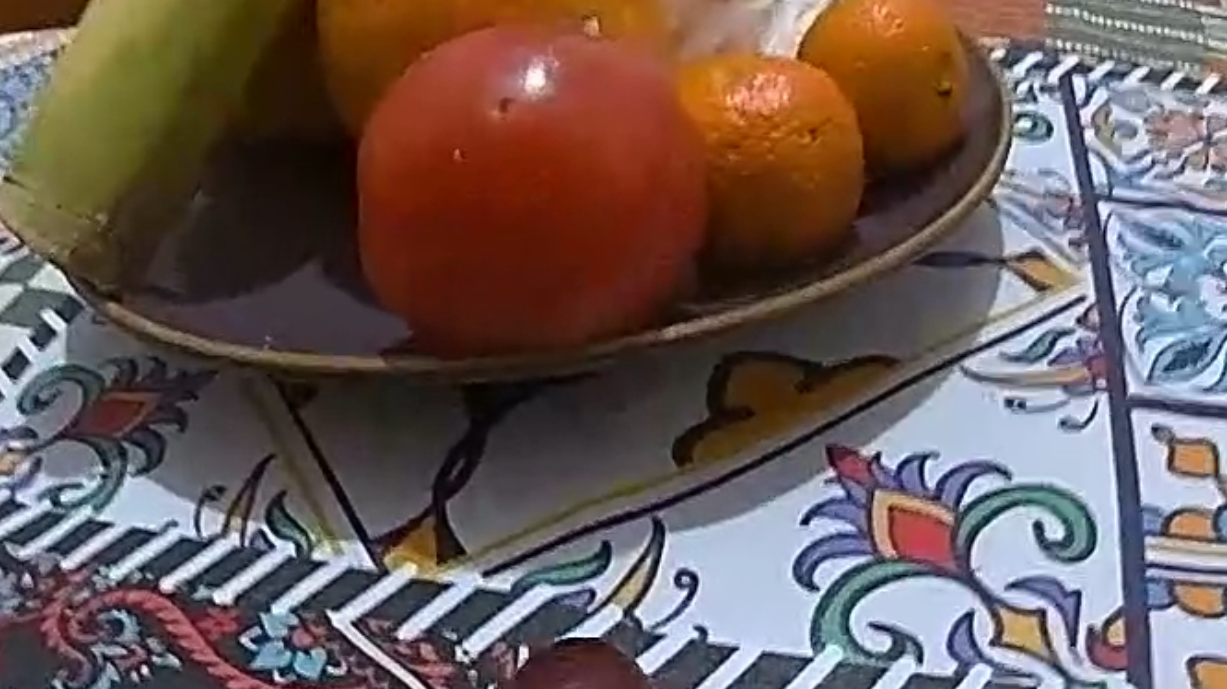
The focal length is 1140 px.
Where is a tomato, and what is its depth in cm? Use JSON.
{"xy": [527, 168], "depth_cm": 13.9}
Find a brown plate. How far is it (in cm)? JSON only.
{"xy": [262, 284], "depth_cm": 20.5}
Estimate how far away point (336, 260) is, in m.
0.21
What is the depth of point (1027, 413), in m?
0.17
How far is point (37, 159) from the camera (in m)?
0.17
